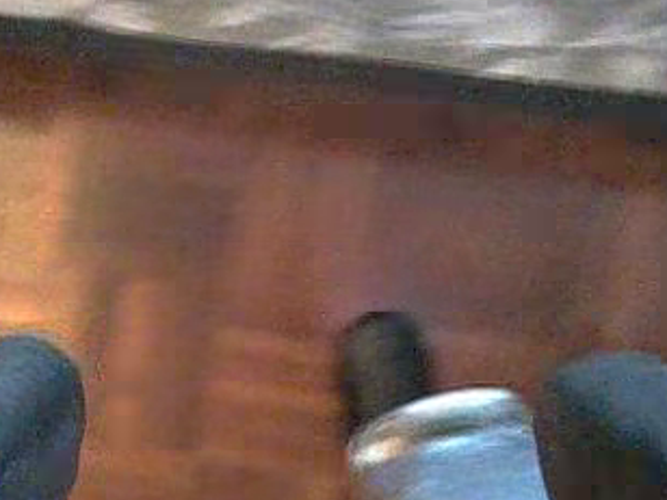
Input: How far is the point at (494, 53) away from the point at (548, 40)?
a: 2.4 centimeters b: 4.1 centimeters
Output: a: 2.4 centimeters
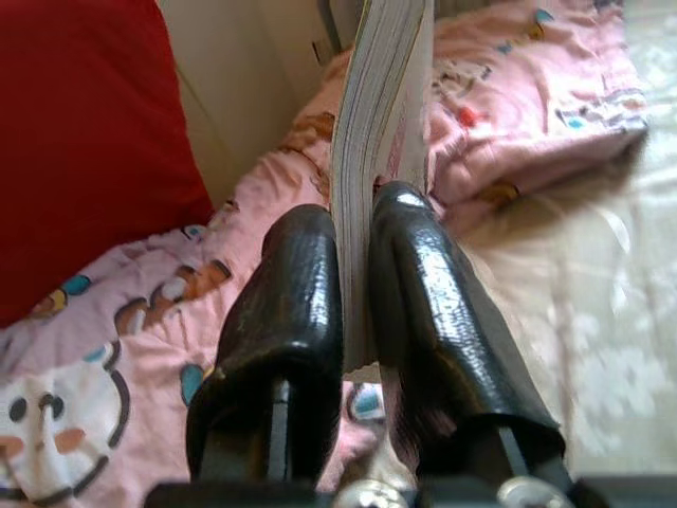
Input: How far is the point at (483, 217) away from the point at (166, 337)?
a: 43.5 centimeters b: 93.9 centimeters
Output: a: 43.5 centimeters
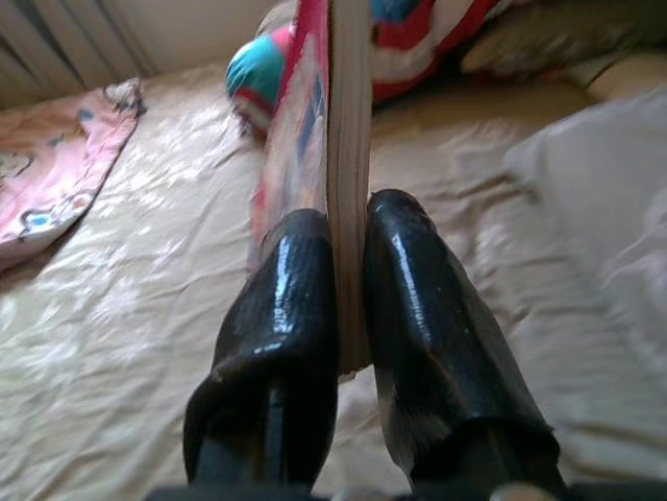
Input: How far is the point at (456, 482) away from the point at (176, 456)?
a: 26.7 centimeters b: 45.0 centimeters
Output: b: 45.0 centimeters
